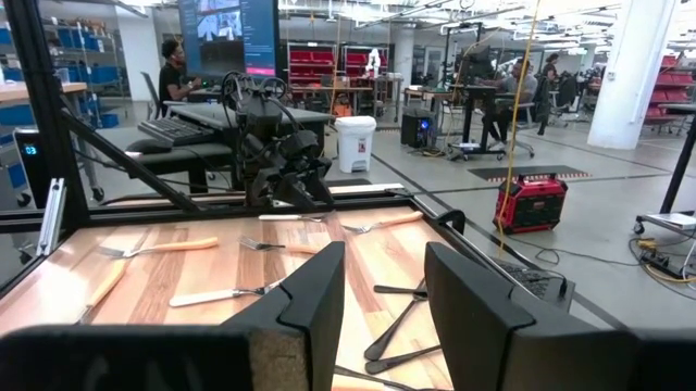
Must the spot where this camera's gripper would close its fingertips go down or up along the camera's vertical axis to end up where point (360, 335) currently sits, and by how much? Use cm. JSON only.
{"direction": "down", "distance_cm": 15.8}

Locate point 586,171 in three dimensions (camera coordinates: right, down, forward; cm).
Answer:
(285.8, -32.2, 425.8)

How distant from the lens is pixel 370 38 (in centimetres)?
549.1

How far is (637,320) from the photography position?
1755mm

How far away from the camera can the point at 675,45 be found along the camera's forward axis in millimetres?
5354

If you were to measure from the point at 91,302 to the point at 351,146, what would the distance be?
11.558 ft

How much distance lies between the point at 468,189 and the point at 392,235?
3050mm

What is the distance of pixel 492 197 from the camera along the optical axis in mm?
3375

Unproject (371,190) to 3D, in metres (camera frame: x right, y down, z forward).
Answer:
(0.050, -0.018, 0.940)

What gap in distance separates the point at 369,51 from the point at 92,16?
386.4cm

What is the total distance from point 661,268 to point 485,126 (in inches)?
113.88

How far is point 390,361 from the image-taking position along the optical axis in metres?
0.408

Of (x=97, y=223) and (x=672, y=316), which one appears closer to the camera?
(x=97, y=223)

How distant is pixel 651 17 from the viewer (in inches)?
179.66

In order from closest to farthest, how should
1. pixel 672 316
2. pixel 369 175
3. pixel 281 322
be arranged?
1. pixel 281 322
2. pixel 672 316
3. pixel 369 175

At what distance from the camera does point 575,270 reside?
219.1 centimetres

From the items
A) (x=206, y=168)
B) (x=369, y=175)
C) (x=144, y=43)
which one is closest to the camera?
(x=206, y=168)

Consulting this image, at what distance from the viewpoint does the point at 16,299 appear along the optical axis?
1.620 feet

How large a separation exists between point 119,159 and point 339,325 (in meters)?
0.758

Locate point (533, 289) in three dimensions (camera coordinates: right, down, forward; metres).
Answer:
(0.525, 0.267, 1.016)

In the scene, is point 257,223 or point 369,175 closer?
point 257,223

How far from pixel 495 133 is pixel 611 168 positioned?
1.468 m

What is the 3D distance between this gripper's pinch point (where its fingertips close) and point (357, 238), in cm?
60.5

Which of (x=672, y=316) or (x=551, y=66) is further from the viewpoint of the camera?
(x=551, y=66)

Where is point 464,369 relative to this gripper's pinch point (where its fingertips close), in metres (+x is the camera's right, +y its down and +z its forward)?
(0.014, 0.020, -0.032)

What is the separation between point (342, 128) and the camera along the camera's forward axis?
3830 millimetres

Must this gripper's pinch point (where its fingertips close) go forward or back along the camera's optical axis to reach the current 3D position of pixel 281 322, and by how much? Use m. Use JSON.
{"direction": "back", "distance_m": 0.049}
